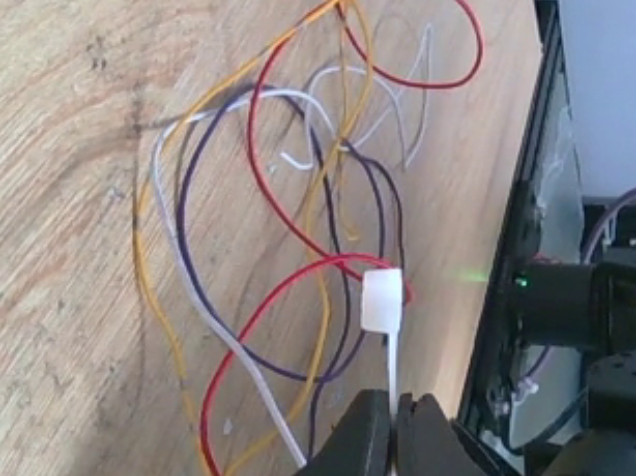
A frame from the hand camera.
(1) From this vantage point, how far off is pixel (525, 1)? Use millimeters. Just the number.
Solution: 649
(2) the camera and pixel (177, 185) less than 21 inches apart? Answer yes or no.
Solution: yes
